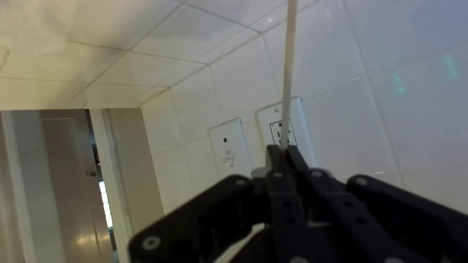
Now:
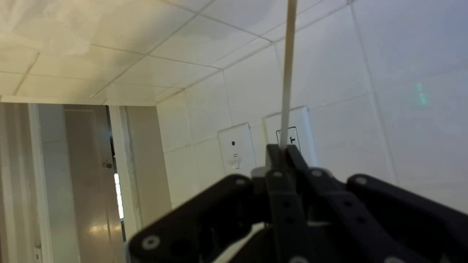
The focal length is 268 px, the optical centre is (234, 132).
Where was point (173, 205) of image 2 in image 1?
[166, 209]
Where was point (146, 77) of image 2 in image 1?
[129, 76]
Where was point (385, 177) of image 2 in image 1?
[385, 164]
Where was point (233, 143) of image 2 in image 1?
[225, 140]
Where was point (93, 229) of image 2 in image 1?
[80, 241]
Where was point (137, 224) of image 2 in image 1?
[128, 231]
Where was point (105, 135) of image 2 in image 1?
[87, 142]
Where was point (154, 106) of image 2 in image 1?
[138, 108]
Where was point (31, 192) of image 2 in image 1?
[11, 207]
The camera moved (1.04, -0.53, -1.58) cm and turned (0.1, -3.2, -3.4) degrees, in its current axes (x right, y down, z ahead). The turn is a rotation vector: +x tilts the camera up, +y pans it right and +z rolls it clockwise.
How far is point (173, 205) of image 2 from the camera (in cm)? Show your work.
Match in image 1: (166, 209)
Lens distortion: small
Corrected for the turn = (166, 209) rotated by (-0.1, 3.2, 3.4) degrees = (177, 205)
Shift in x = 177 - 173 = 4 px, too small to triangulate
Depth by eye ≈ 58.4 cm
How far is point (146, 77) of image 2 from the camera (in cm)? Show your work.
Match in image 1: (129, 76)
Lens distortion: small
Corrected for the turn = (129, 76) rotated by (-0.1, 3.2, 3.4) degrees = (149, 72)
Shift in y = 72 - 77 = -5 px, too small to triangulate
Depth by eye ≈ 45.2 cm
